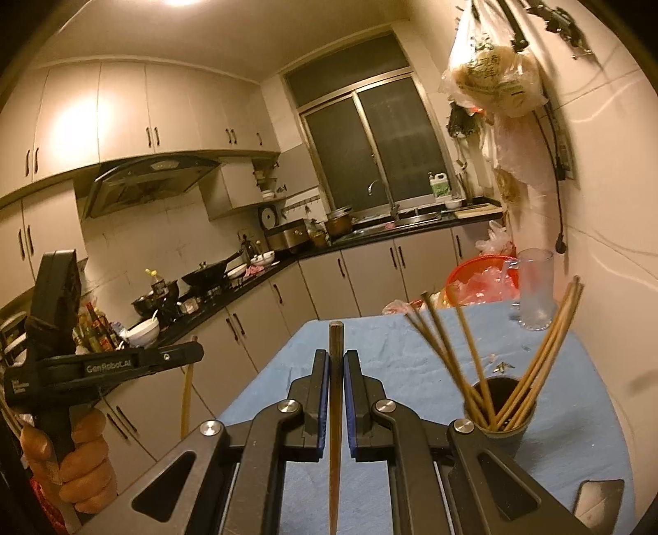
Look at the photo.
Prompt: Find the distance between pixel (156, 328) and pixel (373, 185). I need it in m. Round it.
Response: approx. 1.9 m

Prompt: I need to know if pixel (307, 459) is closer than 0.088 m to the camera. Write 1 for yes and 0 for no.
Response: 1

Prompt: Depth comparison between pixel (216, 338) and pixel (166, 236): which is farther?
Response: pixel (166, 236)

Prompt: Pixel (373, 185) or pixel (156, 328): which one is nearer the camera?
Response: pixel (156, 328)

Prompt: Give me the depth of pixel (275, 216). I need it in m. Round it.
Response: approx. 2.3 m

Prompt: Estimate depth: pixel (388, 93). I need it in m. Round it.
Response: approx. 1.6 m

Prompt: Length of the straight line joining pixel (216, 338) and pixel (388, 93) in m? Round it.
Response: approx. 2.2 m

